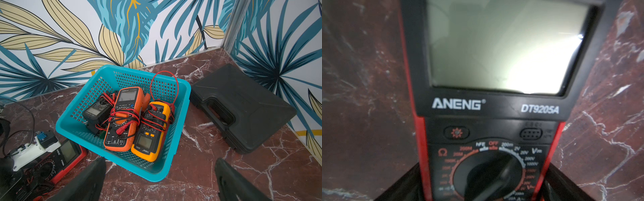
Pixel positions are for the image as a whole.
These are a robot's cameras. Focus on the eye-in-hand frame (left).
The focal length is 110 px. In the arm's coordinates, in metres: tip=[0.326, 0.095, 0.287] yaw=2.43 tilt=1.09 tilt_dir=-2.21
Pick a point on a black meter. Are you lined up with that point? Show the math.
Black meter: at (96, 112)
Spot straight below the gripper: (172, 179)
Error right in the image ≈ -0.228 m
Error up in the image ≈ 0.164 m
Image right, in the arm's axes = (cos(yaw), sin(yaw)) = (cos(2.43), sin(2.43)) = (-0.757, 0.653)
Image up, in the arm's axes = (-sin(yaw), cos(yaw)) = (-0.653, -0.757)
Move = error right * image right + error up * image up = -0.228 * (-0.757, 0.653) + 0.164 * (-0.653, -0.757) = (0.066, -0.273) m
New position = tip + move = (0.326, 0.095) + (0.066, -0.273) = (0.392, -0.178) m
Distance to move = sqrt(0.066^2 + (-0.273)^2) = 0.281 m
Lined up (within 0.02 m)? 0.281 >= 0.02, so no
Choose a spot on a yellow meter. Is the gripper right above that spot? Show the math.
Yellow meter: at (151, 137)
Spot straight below the gripper: (172, 179)
Error right in the image ≈ -0.044 m
Error up in the image ≈ 0.078 m
Image right, in the arm's axes = (cos(yaw), sin(yaw)) = (cos(2.43), sin(2.43)) = (-0.757, 0.653)
Image up, in the arm's axes = (-sin(yaw), cos(yaw)) = (-0.653, -0.757)
Move = error right * image right + error up * image up = -0.044 * (-0.757, 0.653) + 0.078 * (-0.653, -0.757) = (-0.018, -0.088) m
New position = tip + move = (0.326, 0.095) + (-0.018, -0.088) = (0.308, 0.007) m
Distance to move = sqrt((-0.018)^2 + (-0.088)^2) = 0.090 m
Lined up (within 0.02 m)? 0.090 >= 0.02, so no
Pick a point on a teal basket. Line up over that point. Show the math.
Teal basket: at (184, 93)
Spot straight below the gripper: (172, 179)
Error right in the image ≈ 0.054 m
Error up in the image ≈ 0.200 m
Image right, in the arm's axes = (cos(yaw), sin(yaw)) = (cos(2.43), sin(2.43)) = (-0.757, 0.653)
Image up, in the arm's axes = (-sin(yaw), cos(yaw)) = (-0.653, -0.757)
Move = error right * image right + error up * image up = 0.054 * (-0.757, 0.653) + 0.200 * (-0.653, -0.757) = (-0.171, -0.116) m
New position = tip + move = (0.326, 0.095) + (-0.171, -0.116) = (0.155, -0.021) m
Distance to move = sqrt((-0.171)^2 + (-0.116)^2) = 0.207 m
Lined up to begin with (within 0.02 m)? 0.207 >= 0.02, so no
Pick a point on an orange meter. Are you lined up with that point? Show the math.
Orange meter: at (125, 118)
Spot straight below the gripper: (172, 179)
Error right in the image ≈ -0.109 m
Error up in the image ≈ 0.120 m
Image right, in the arm's axes = (cos(yaw), sin(yaw)) = (cos(2.43), sin(2.43)) = (-0.757, 0.653)
Image up, in the arm's axes = (-sin(yaw), cos(yaw)) = (-0.653, -0.757)
Move = error right * image right + error up * image up = -0.109 * (-0.757, 0.653) + 0.120 * (-0.653, -0.757) = (0.004, -0.162) m
New position = tip + move = (0.326, 0.095) + (0.004, -0.162) = (0.330, -0.067) m
Distance to move = sqrt(0.004^2 + (-0.162)^2) = 0.162 m
Lined up (within 0.02 m)? 0.162 >= 0.02, so no
